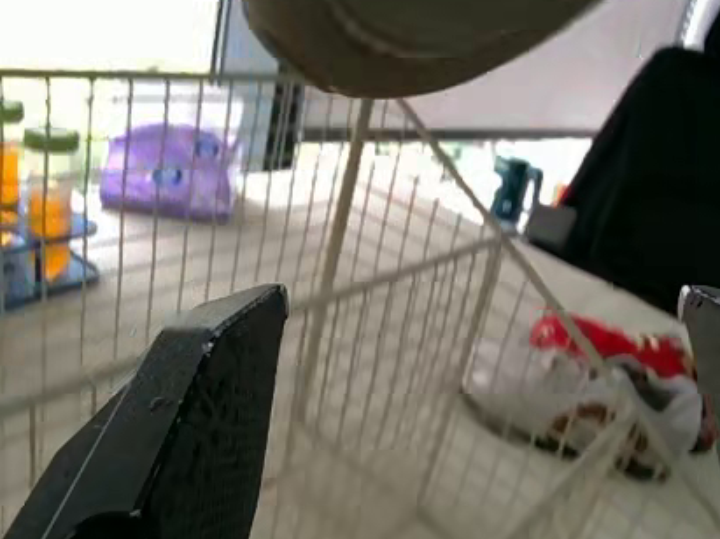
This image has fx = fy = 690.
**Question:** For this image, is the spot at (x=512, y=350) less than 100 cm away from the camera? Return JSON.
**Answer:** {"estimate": true}

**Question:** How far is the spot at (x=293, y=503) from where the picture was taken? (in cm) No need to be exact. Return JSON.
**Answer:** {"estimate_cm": 38}

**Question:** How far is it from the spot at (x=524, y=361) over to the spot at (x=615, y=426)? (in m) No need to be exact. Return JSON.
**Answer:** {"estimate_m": 0.22}

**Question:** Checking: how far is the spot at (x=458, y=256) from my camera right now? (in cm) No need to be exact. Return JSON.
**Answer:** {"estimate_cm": 30}

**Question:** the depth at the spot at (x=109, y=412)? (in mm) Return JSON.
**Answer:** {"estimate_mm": 70}

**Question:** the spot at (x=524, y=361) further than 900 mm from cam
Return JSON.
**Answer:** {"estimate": false}

